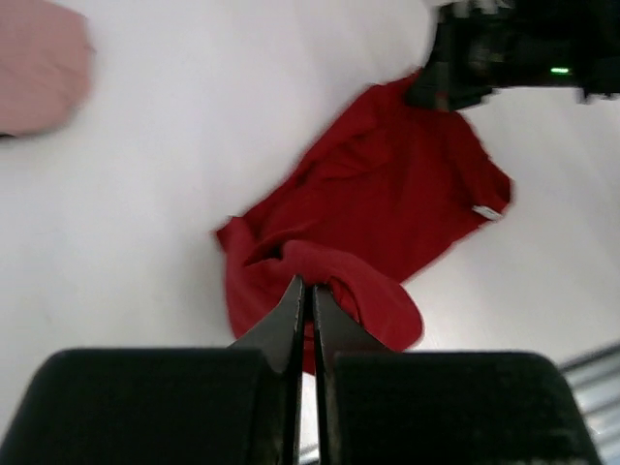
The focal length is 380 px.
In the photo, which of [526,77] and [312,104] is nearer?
[526,77]

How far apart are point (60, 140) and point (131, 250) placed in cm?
18.6

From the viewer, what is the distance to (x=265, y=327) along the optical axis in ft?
0.302

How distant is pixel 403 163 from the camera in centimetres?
48.1

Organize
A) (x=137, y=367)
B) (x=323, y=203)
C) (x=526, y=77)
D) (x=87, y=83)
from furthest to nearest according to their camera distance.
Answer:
(x=87, y=83) → (x=323, y=203) → (x=526, y=77) → (x=137, y=367)

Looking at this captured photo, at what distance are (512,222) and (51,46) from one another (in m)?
0.642

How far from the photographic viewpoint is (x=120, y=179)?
18.89 inches

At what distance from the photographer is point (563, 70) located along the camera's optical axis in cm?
29.9

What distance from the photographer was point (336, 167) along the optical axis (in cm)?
46.2

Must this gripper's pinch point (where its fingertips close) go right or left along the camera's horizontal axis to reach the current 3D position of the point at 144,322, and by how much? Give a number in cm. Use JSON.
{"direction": "left", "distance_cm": 18.9}

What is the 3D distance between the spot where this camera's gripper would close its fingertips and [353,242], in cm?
29.7

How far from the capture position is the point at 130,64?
53.6cm

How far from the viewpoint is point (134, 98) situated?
519 millimetres

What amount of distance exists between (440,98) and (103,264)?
16.98 inches

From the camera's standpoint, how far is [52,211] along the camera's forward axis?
18.15 inches

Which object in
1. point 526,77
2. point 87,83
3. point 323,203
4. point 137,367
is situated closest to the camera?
point 137,367

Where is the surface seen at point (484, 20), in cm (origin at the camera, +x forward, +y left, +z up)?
(34.3, -15.7, 19.7)

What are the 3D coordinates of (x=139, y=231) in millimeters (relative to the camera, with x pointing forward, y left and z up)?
(461, 213, 6)

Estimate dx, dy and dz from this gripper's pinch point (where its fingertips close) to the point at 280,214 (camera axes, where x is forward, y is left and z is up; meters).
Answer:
(0.292, 0.036, 0.042)

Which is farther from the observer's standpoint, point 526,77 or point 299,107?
point 299,107

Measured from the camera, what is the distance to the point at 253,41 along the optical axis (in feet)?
1.854

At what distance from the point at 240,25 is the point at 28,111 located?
12.33 inches

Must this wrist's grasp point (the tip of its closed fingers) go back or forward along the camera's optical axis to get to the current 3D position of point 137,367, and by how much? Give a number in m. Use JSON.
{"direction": "back", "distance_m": 0.116}

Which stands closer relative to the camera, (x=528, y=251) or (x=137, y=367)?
(x=137, y=367)

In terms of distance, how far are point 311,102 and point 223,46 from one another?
6.30 inches

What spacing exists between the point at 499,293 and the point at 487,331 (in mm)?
52

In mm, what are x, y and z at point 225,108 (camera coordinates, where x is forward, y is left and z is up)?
(523, 122, 176)
